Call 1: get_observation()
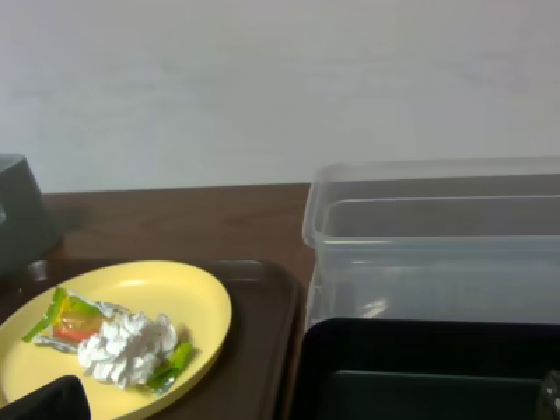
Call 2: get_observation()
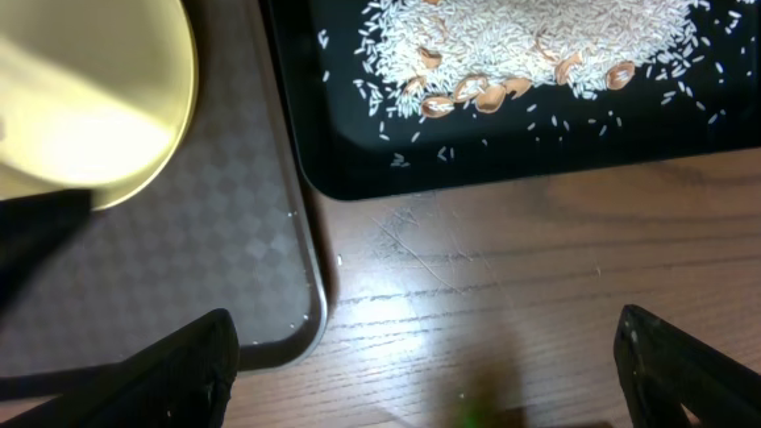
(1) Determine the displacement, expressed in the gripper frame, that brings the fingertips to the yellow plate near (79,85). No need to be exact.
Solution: 21 cm to the left, 2 cm up, 20 cm forward
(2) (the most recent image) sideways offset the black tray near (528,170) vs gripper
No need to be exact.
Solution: 6 cm to the right
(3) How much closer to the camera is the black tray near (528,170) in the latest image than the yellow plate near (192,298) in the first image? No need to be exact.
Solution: 14 cm
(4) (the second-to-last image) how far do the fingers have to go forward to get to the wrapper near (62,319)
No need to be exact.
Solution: 23 cm
